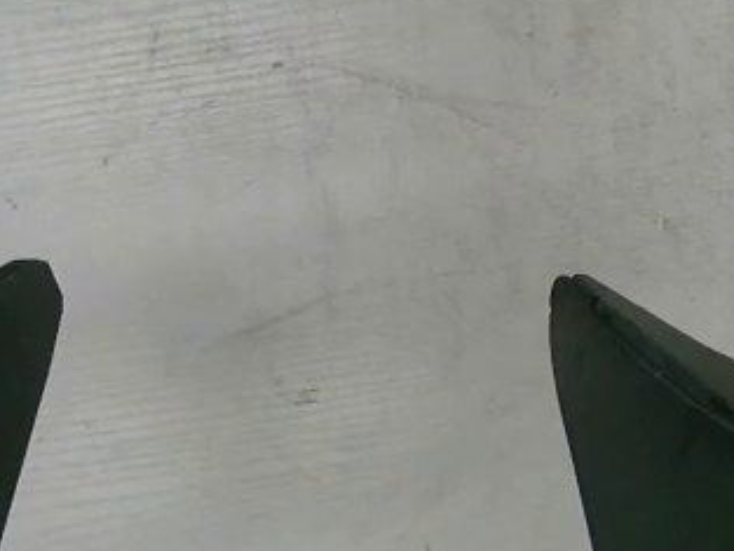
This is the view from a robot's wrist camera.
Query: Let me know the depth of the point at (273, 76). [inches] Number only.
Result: 13.9
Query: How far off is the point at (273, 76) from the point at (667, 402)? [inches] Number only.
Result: 10.9
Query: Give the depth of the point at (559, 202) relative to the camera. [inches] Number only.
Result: 14.9
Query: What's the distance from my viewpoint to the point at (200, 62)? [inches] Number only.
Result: 13.6
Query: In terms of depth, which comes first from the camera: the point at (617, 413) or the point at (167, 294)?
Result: point at (617, 413)
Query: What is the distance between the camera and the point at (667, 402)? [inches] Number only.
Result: 4.0
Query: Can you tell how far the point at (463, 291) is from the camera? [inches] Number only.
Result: 14.8
